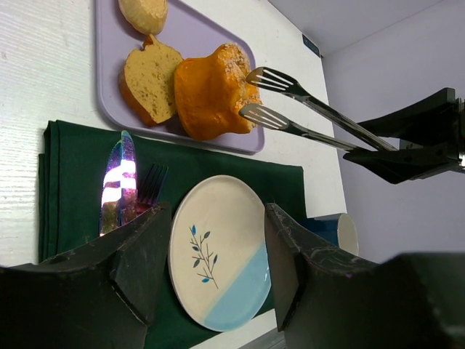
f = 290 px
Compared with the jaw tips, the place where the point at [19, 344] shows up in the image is lower.
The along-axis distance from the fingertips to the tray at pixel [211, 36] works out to 41 cm.
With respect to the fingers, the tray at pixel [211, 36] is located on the left.
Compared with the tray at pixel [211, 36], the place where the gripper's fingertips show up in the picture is lower.
